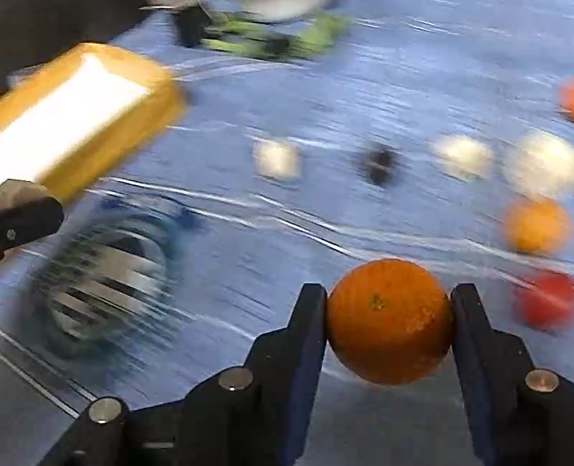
- Give the depth of pixel (x=523, y=80) relative to the camera. (Unit: mm) Number only.
= 304
- between pixel (x=42, y=112) and pixel (x=163, y=346) which is further from camera
= pixel (x=42, y=112)
- Which is closer to where the photo was taken from, pixel (x=358, y=420) or pixel (x=368, y=96)?
= pixel (x=358, y=420)
- Say the depth of pixel (x=66, y=359). (Unit: mm) Number only.
= 242
- Depth estimate for pixel (x=463, y=211), please. (Unit: mm) Number only.
= 240
